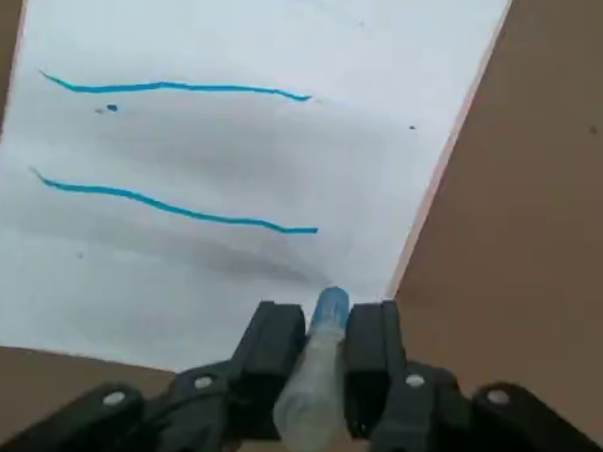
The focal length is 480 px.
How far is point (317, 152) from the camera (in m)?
0.26
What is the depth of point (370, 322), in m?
0.13
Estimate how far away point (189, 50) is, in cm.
23.1
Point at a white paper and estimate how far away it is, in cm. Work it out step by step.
Location: (254, 21)
Edge pixels: (12, 67), (453, 146)
Apparent span = √((453 − 12)² + (146 − 67)²) = 448 px
True span ≈ 22.2 cm
Distance = focal length × true span / apparent span = 480 × 22.2 / 448 = 23.8 cm
